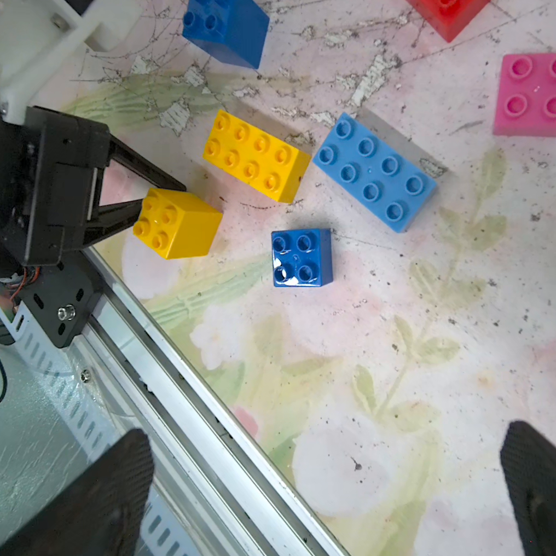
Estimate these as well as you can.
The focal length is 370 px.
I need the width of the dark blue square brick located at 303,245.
3.4 cm
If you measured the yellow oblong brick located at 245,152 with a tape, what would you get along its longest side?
6.7 cm
